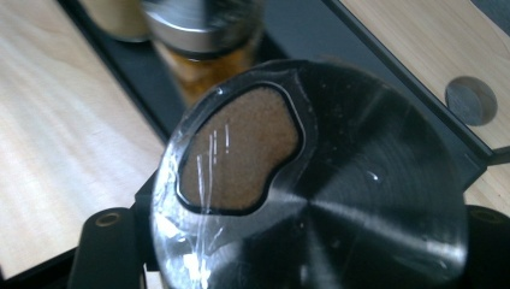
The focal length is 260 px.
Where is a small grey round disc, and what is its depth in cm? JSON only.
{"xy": [470, 101], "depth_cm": 25.3}
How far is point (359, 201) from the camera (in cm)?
6.6
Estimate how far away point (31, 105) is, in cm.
22.2
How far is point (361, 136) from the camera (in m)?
0.071
